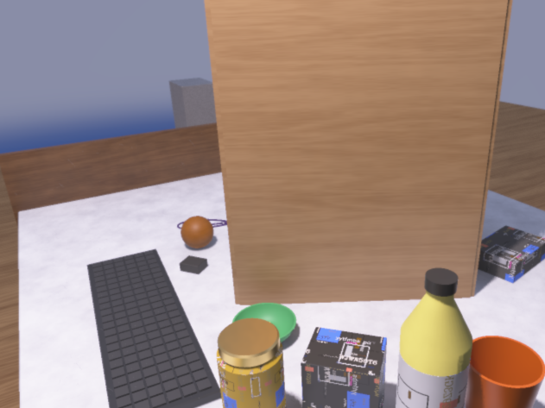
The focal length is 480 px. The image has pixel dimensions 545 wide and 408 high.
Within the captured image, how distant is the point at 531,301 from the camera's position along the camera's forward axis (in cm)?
75.3

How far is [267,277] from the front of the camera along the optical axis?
2.544ft

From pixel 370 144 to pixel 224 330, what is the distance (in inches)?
13.29

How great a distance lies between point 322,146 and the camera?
685 mm

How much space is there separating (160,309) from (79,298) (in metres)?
0.175

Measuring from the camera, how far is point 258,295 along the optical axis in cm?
79.0

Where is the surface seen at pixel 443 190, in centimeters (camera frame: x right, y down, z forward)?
(25.8, -2.1, 70.2)

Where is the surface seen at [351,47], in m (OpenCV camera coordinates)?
(0.106, -0.210, 0.630)

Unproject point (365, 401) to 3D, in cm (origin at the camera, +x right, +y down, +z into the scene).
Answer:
(10.3, 21.7, 51.8)

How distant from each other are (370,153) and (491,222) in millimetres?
499

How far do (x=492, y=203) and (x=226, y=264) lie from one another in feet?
2.173

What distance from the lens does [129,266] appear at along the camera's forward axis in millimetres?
912

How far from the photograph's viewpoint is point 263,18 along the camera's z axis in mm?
623

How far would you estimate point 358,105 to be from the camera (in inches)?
25.98

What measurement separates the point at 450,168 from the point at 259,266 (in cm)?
33.2

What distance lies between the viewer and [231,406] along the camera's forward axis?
50.8 cm

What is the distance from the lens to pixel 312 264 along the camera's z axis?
762 millimetres

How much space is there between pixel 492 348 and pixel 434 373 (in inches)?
5.10
